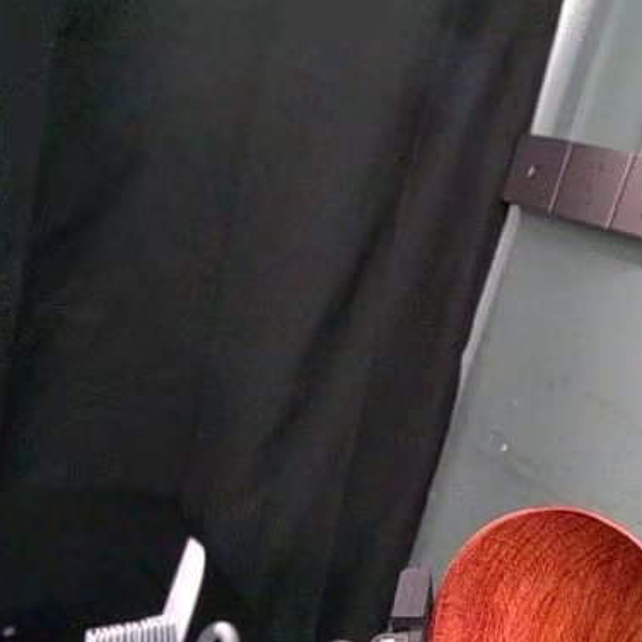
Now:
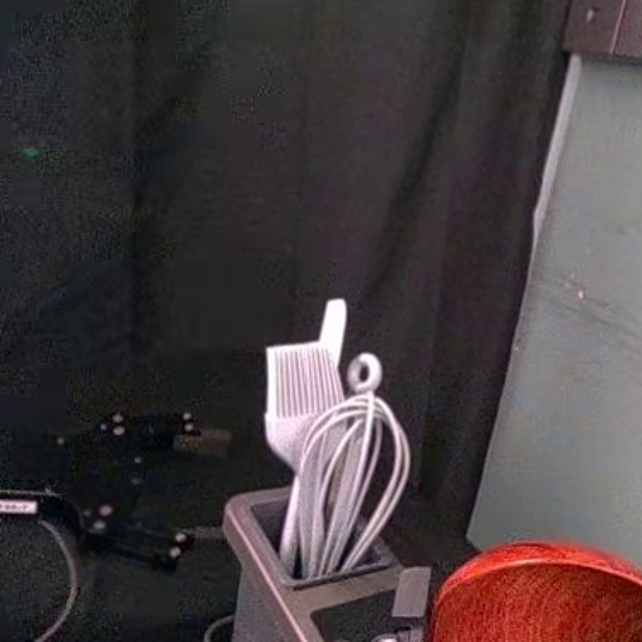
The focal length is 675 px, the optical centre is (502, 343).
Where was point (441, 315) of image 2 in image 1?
[355, 454]
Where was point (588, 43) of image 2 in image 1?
[527, 197]
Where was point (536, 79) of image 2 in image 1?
[474, 224]
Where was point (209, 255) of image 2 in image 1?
[99, 381]
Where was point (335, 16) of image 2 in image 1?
[270, 147]
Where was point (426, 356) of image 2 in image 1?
[335, 496]
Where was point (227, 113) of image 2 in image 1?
[140, 235]
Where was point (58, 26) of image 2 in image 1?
out of view
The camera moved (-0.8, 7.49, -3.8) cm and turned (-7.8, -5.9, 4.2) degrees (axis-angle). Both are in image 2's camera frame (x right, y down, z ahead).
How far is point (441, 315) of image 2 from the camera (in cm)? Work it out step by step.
Same point in image 1: (355, 454)
Lens distortion: small
Corrected for the turn = (355, 454) rotated by (7.8, 5.9, -4.2) degrees = (433, 368)
Parallax in y = 368 − 315 = 53 px
Pixels from centre = 368 − 343 = 25 px
Depth = (focal length × move down − pixels from centre × move ahead) ÷ parallax = (675 × 7.49 − 25 × (-3.8)) ÷ 53 = (5055.75 − (-95)) ÷ 53 = 5150.75 ÷ 53 = 97.2 cm
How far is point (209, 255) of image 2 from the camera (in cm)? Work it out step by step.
Same point in image 1: (99, 381)
Lens distortion: small
Corrected for the turn = (99, 381) rotated by (7.8, 5.9, -4.2) degrees = (189, 315)
Parallax in y = 315 − 255 = 60 px
Pixels from centre = 315 − 343 = -28 px
Depth = (focal length × move down − pixels from centre × move ahead) ÷ parallax = (675 × 7.49 − (-28) × (-3.8)) ÷ 60 = (5055.75 − 106.4) ÷ 60 = 4949.35 ÷ 60 = 82.5 cm
